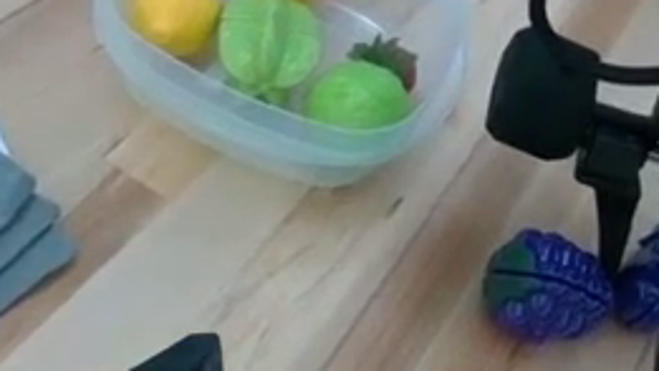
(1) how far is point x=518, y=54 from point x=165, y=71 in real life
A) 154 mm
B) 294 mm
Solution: A) 154 mm
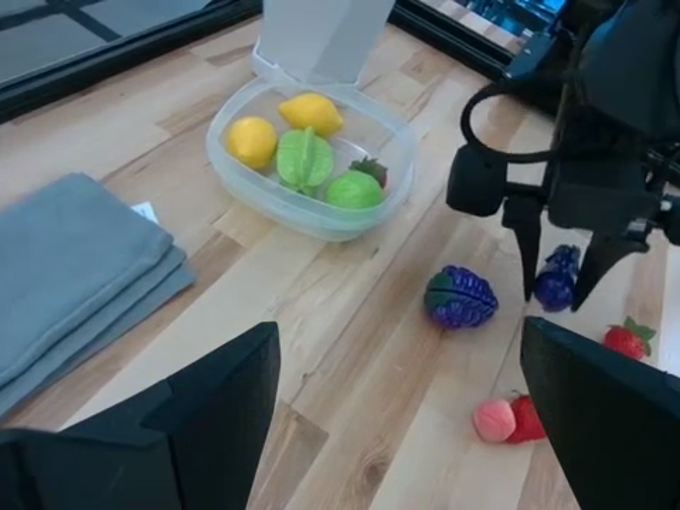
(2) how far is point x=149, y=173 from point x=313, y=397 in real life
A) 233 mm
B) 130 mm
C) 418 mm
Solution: A) 233 mm
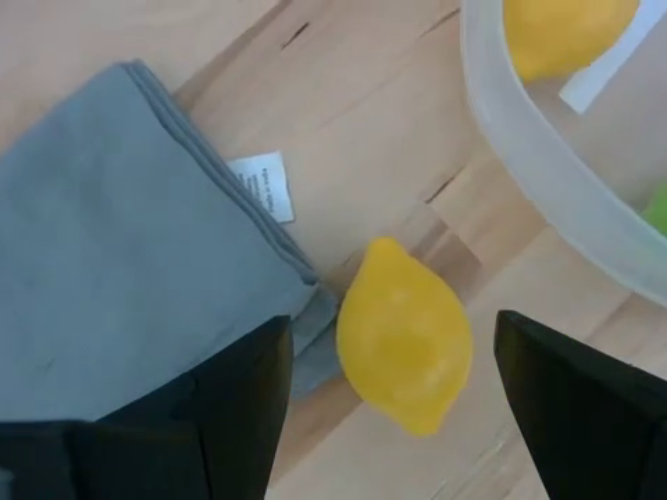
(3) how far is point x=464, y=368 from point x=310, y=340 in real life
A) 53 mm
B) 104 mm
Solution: A) 53 mm
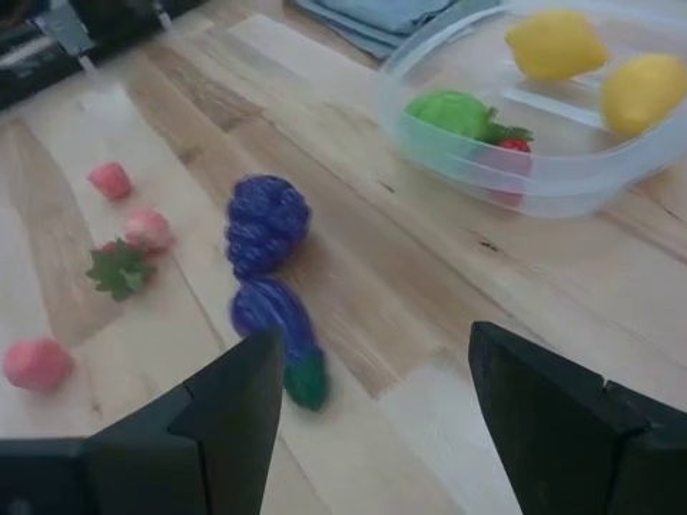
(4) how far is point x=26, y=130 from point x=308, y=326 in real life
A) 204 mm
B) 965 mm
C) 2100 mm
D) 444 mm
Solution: D) 444 mm
